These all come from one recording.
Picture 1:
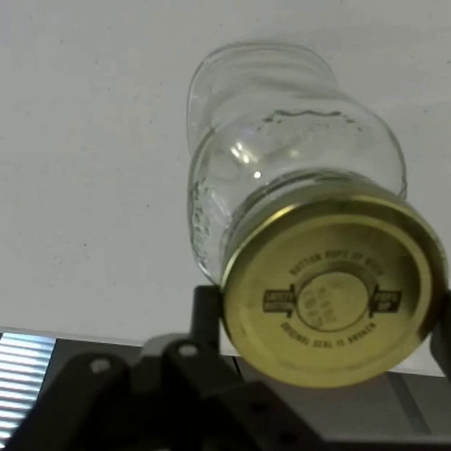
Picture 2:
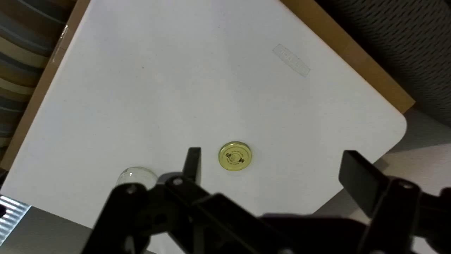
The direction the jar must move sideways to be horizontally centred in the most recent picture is right.
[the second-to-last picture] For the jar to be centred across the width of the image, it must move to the left.
